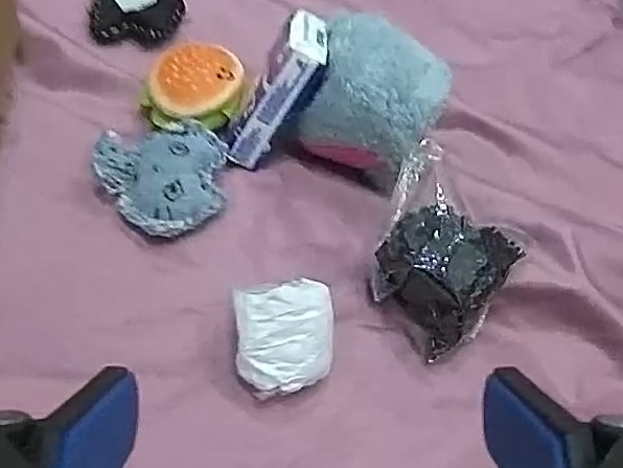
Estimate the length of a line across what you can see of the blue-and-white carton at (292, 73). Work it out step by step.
Real span ≈ 8.7 cm
Endpoints: (244, 168), (322, 17)
Span in pixels = √((322 − 244)² + (168 − 17)²) = 170 px
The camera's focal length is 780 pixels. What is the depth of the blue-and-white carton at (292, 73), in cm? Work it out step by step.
Distance from the camera = focal length × real span / span in pixels = 780 × 8.7 / 170 = 39.9 cm
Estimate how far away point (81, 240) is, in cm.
35.8
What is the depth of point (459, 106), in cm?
46.8
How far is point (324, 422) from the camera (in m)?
0.33
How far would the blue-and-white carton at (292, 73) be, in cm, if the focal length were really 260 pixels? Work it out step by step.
Distance from the camera = focal length × real span / span in pixels = 260 × 8.7 / 170 = 13.3 cm
